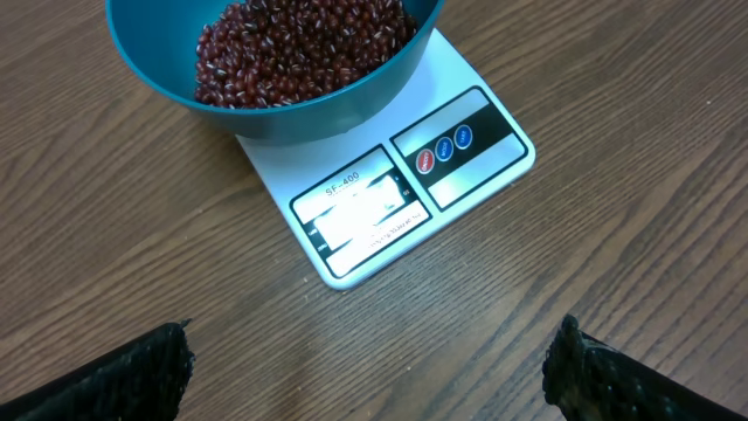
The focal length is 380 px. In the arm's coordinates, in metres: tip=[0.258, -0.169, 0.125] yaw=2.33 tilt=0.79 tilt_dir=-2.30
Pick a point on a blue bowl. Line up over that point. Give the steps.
Blue bowl: pixel (154, 25)
Where the gripper would land: (392, 345)
Gap right in the image ≈ -0.120 m
Gap up in the image ≈ 0.157 m
Image right, in the arm's axes = (cos(yaw), sin(yaw)) = (cos(2.33), sin(2.33)) = (-0.688, 0.725)
Image up, in the arm's axes = (-sin(yaw), cos(yaw)) = (-0.725, -0.688)
Move = gap right × image right + gap up × image up = -0.120 × (-0.688, 0.725) + 0.157 × (-0.725, -0.688) = (-0.031, -0.195) m
Goal = tip + move = (0.258, -0.169) + (-0.031, -0.195) = (0.227, -0.364) m
Length of the move = √((-0.031)² + (-0.195)²) = 0.197 m
Lined up before moving (within 0.02 m)? 0.197 ≥ 0.02, so no
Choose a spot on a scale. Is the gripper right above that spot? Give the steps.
Scale: pixel (372, 186)
Where the gripper would land: (392, 345)
Gap right in the image ≈ -0.012 m
Gap up in the image ≈ 0.091 m
Image right, in the arm's axes = (cos(yaw), sin(yaw)) = (cos(2.33), sin(2.33)) = (-0.688, 0.725)
Image up, in the arm's axes = (-sin(yaw), cos(yaw)) = (-0.725, -0.688)
Move = gap right × image right + gap up × image up = -0.012 × (-0.688, 0.725) + 0.091 × (-0.725, -0.688) = (-0.058, -0.071) m
Goal = tip + move = (0.258, -0.169) + (-0.058, -0.071) = (0.200, -0.240) m
Length of the move = √((-0.058)² + (-0.071)²) = 0.092 m
Lined up (within 0.02 m)? 0.092 ≥ 0.02, so no
